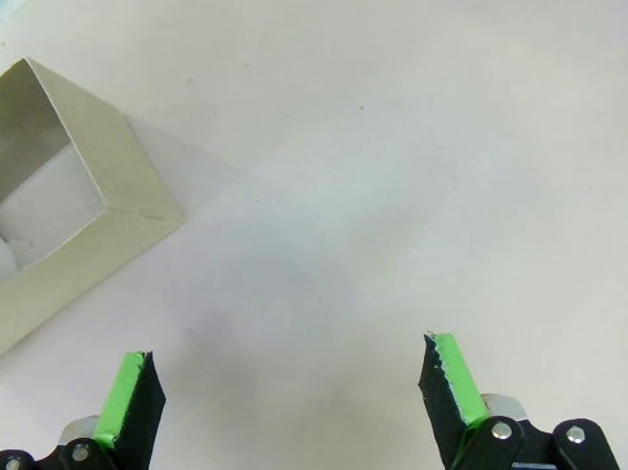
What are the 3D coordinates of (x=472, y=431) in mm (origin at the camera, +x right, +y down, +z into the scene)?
(37, 45, 98)

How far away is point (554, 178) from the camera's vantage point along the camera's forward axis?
0.774 ft

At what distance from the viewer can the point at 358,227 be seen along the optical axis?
0.241m

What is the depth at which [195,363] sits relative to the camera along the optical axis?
24.2cm

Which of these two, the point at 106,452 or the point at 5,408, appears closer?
the point at 106,452

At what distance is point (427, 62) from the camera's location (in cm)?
24.4

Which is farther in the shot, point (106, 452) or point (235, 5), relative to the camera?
point (235, 5)

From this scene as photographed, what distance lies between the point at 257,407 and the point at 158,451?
0.220 feet

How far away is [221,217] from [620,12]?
290 mm

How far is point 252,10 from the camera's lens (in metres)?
0.253

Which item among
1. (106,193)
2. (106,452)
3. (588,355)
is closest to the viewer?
(106,452)

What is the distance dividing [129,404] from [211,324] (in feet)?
0.439

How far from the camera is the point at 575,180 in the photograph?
235 mm

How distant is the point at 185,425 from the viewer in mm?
240

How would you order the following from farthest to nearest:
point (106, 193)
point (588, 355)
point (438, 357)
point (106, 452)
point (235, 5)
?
1. point (235, 5)
2. point (588, 355)
3. point (106, 193)
4. point (438, 357)
5. point (106, 452)

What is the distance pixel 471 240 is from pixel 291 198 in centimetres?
9.7

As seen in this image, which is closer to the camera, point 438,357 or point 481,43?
point 438,357

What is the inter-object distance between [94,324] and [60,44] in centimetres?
18.4

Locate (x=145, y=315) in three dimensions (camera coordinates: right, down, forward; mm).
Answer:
(-93, 45, 245)

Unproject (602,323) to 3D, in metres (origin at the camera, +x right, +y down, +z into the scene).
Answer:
(0.165, 0.050, 0.229)

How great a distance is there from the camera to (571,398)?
8.96 inches

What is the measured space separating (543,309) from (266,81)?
196 millimetres

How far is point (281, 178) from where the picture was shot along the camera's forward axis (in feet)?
0.805
